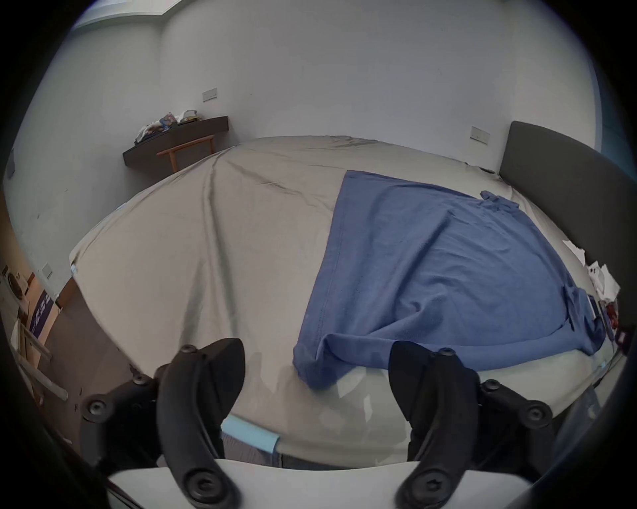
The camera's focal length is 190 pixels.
Q: I need the depth offset of the spot at pixel (372, 157) relative to the spot at pixel (387, 264), please.
A: Seen from the camera, the spot at pixel (372, 157) lies further off than the spot at pixel (387, 264) by about 47.4 centimetres.
Q: I'm trying to tell which is farther from the camera, the spot at pixel (375, 130) or the spot at pixel (440, 207).
A: Comparing the spot at pixel (440, 207) and the spot at pixel (375, 130), the more distant object is the spot at pixel (375, 130).
Q: How far does the spot at pixel (263, 210) lie from the point of view of this shot?
A: The camera sees the spot at pixel (263, 210) at a depth of 33.4 centimetres.
Q: I want to know how far the spot at pixel (372, 157) is from the spot at pixel (321, 263).
A: The straight-line distance between the spot at pixel (372, 157) and the spot at pixel (321, 263) is 67.1 centimetres.
Q: Who's closer to the camera, the spot at pixel (321, 263) or the spot at pixel (301, 111)?
A: For the spot at pixel (321, 263) versus the spot at pixel (301, 111), closer to the camera is the spot at pixel (321, 263).
Q: Not the pixel distance, the real one: how far is the spot at pixel (375, 130) from the spot at pixel (387, 264)?
A: The spot at pixel (375, 130) and the spot at pixel (387, 264) are 129.1 centimetres apart.
